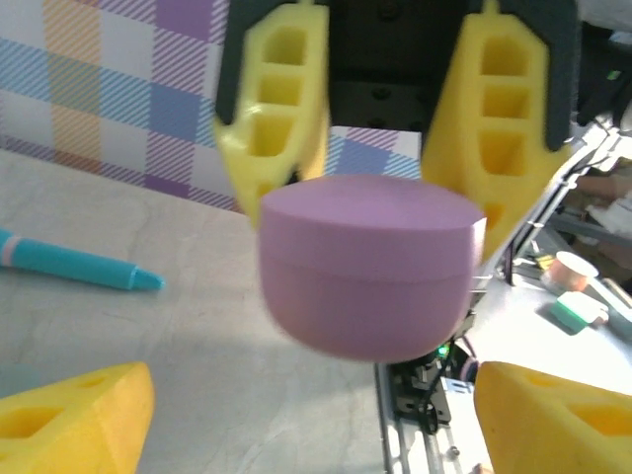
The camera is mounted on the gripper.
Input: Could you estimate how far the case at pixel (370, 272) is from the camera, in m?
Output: 0.052 m, roughly.
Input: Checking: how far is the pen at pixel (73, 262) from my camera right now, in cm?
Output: 45.2 cm, roughly.
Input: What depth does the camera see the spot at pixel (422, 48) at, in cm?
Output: That's 12.2 cm.
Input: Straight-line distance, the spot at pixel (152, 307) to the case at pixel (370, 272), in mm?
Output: Just about 468 mm.
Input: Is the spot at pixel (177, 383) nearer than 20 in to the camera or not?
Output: yes
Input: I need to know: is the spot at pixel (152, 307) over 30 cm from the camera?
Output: yes
